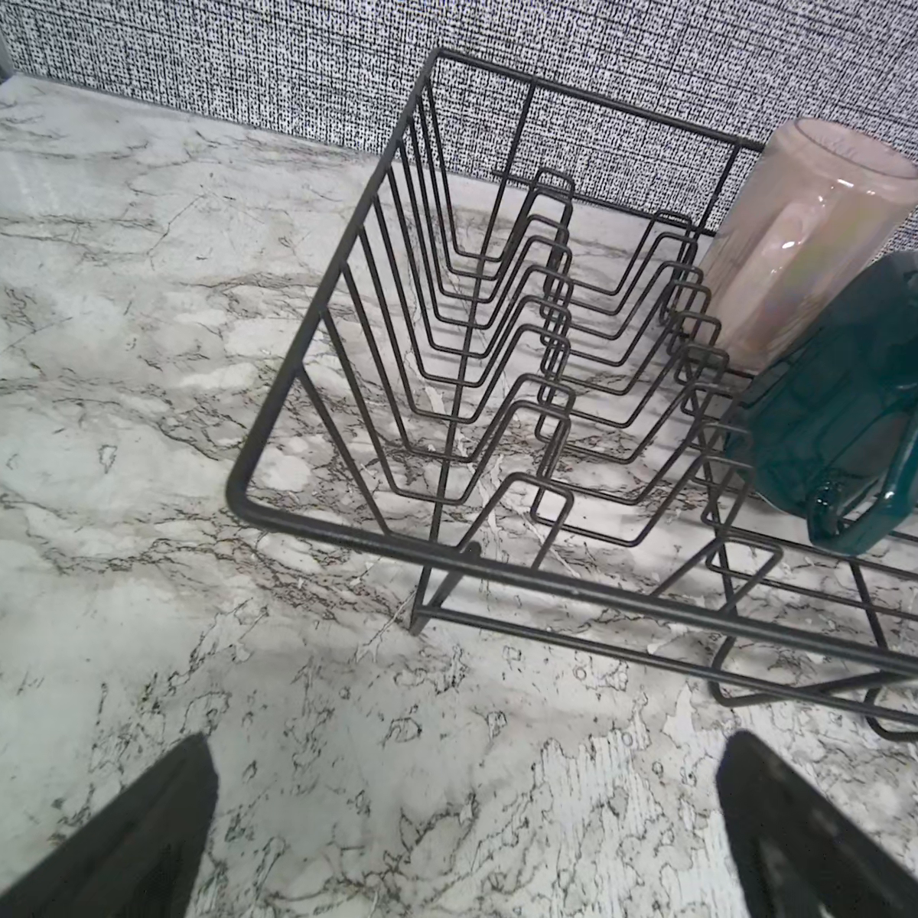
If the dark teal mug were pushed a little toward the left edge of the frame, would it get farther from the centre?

No

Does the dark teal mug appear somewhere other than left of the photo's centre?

Yes

